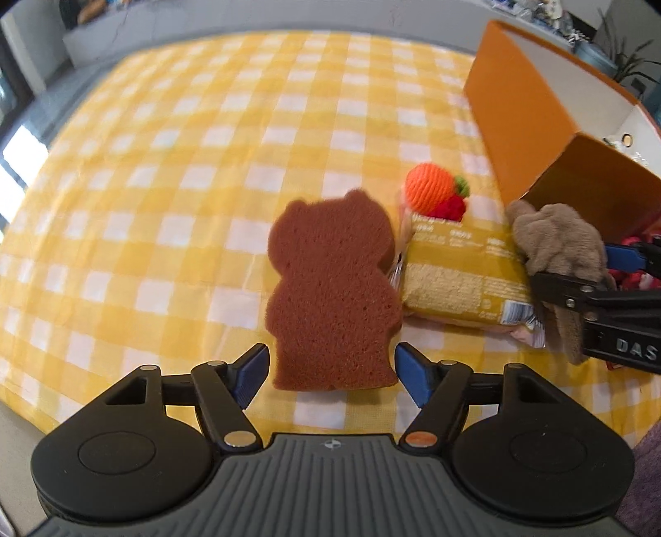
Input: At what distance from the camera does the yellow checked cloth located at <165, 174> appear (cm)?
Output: 24.5 cm
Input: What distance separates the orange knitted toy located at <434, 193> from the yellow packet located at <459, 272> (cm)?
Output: 6.4 cm
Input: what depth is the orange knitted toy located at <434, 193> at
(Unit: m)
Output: 0.210 m
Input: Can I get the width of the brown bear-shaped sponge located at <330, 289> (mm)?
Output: 69 mm
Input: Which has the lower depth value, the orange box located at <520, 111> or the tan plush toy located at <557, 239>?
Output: the tan plush toy
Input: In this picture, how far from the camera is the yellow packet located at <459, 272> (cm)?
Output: 18.2 cm
